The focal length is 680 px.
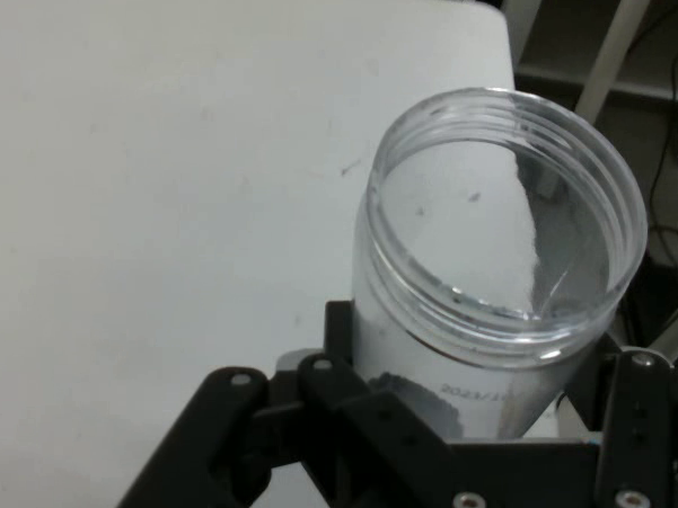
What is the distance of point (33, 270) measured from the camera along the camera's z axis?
0.454m

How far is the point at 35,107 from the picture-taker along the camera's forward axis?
547 mm

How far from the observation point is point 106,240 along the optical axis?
1.558 feet

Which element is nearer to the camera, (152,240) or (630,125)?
(152,240)

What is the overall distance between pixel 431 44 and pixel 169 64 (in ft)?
0.795

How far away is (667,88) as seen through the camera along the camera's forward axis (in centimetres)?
118.3

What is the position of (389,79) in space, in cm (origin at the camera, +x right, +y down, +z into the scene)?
(4.5, -15.7, 61.2)

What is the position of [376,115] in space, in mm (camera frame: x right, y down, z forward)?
(32, -118, 581)

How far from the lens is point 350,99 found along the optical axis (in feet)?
1.935

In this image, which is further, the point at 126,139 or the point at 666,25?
the point at 666,25

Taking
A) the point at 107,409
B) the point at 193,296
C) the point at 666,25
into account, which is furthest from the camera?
the point at 666,25

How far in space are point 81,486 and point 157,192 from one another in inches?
8.53

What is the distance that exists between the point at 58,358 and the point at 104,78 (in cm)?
26.5

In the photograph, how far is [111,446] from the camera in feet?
1.275

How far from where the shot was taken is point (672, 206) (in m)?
1.332

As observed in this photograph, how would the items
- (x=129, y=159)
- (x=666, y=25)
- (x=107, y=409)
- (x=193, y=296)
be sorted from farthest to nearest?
(x=666, y=25) > (x=129, y=159) > (x=193, y=296) > (x=107, y=409)

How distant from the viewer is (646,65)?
3.967 feet

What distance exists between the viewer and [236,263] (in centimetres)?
47.3

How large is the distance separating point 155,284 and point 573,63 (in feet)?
3.325

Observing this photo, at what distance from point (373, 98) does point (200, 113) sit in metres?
0.149

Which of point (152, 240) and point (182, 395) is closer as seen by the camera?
point (182, 395)

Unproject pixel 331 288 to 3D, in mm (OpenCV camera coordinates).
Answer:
(-5, 24, 467)

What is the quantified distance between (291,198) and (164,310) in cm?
13.1
